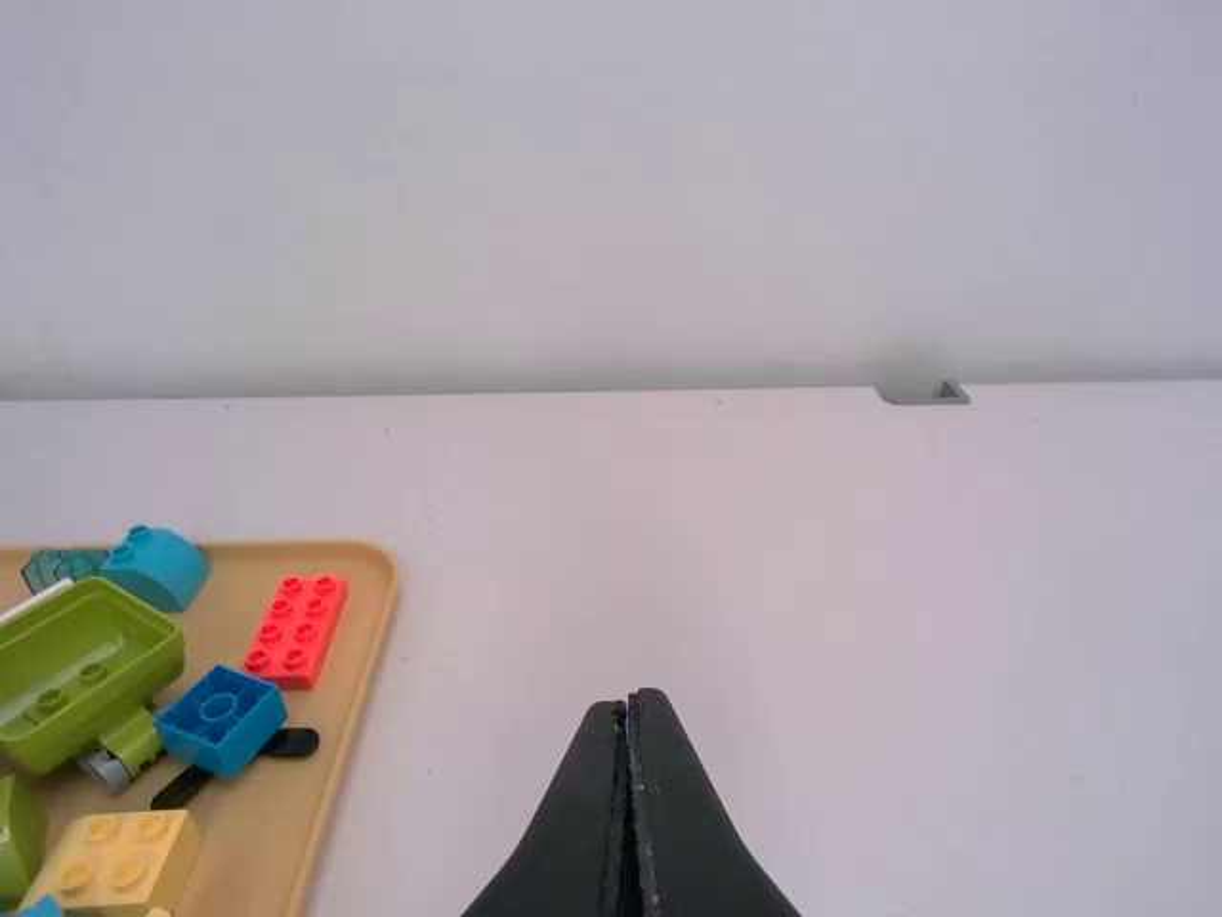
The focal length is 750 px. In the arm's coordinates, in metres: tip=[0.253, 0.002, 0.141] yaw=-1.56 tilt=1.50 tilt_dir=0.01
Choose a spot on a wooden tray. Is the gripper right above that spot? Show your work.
Wooden tray: at (260, 820)
Going straight down, the gripper lands: below the image
Gap right in the image ≈ -0.138 m
Gap up in the image ≈ 0.107 m
Image right, in the arm's axes = (cos(yaw), sin(yaw)) = (cos(-1.56), sin(-1.56)) = (0.011, -1.000)
Image up, in the arm's axes = (-sin(yaw), cos(yaw)) = (1.000, 0.011)
Move = gap right · image right + gap up · image up = -0.138 · (0.011, -1.000) + 0.107 · (1.000, 0.011) = (0.105, 0.139) m
New position = tip + move = (0.253, 0.002) + (0.105, 0.139) = (0.358, 0.141) m
Length of the move = √(0.105² + 0.139²) = 0.174 m
Lined up (within 0.02 m)? 0.174 ≥ 0.02, so no
